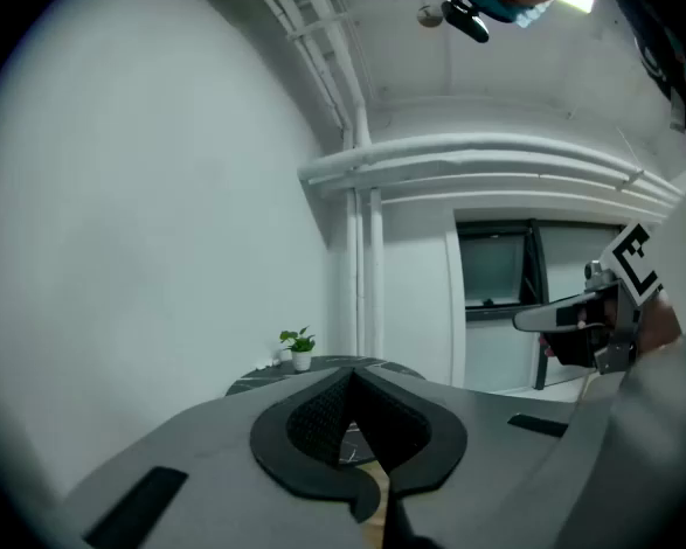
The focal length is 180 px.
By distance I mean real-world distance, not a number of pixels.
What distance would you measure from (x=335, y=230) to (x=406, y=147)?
2.961 feet

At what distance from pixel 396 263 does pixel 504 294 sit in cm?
108.8

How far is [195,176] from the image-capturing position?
1.728 feet

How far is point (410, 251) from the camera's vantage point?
1.35 metres

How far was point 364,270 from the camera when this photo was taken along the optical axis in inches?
50.91

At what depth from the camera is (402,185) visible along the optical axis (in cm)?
134.5

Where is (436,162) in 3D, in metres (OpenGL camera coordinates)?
(0.635, 0.775, -1.024)

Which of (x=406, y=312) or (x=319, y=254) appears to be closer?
(x=406, y=312)

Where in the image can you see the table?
(277, 379)

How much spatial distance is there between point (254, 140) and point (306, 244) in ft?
2.48

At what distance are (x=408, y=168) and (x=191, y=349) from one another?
5.121 feet

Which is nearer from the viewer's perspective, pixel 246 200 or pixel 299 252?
pixel 246 200

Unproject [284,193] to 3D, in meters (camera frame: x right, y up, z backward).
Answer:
(-0.378, 0.529, -1.070)

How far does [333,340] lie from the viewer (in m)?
1.45

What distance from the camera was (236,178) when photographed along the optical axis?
0.72 m

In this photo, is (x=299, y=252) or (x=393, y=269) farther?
(x=393, y=269)

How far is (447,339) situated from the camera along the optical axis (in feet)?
3.82

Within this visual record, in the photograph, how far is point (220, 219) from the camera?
65.6 cm
